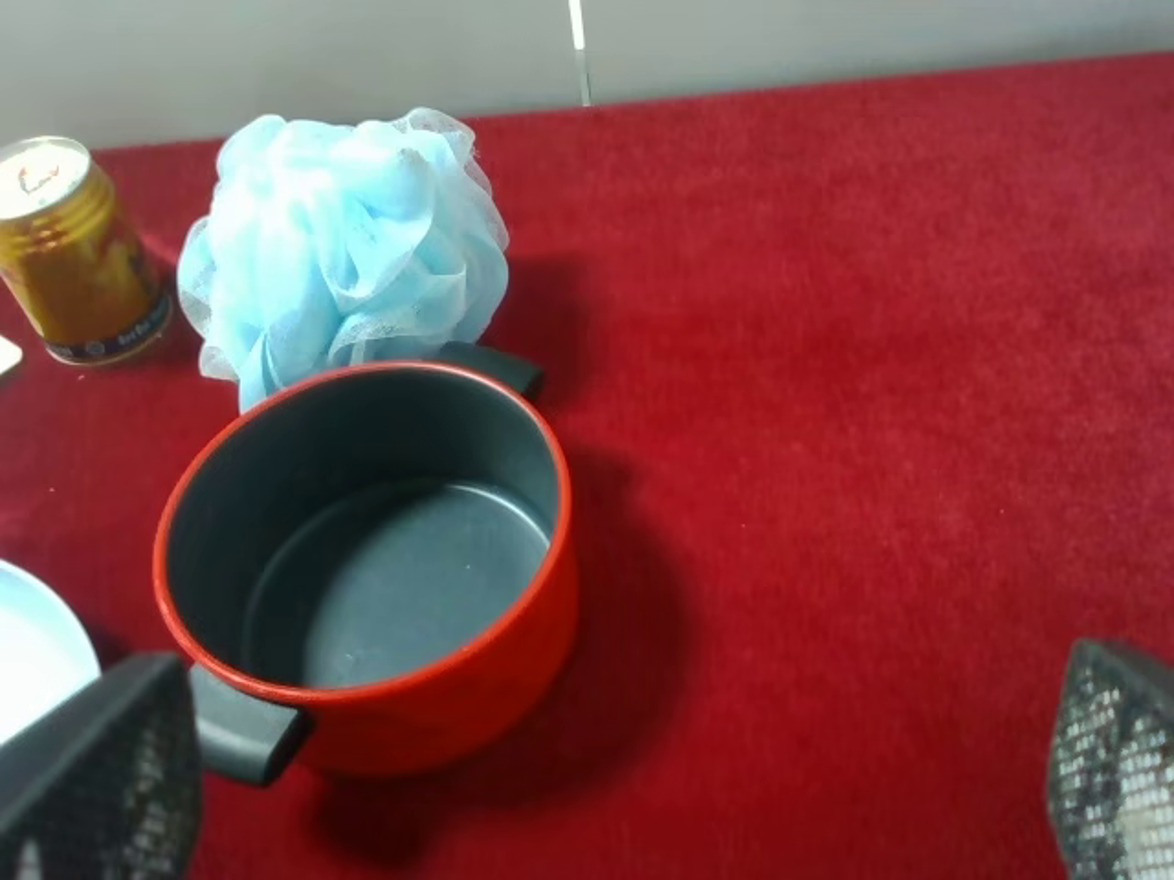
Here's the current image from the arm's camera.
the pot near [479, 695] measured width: 14 cm
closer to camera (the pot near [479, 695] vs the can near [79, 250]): The pot
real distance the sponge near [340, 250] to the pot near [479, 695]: 19 cm
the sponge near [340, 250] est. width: 14 cm
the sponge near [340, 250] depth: 44 cm
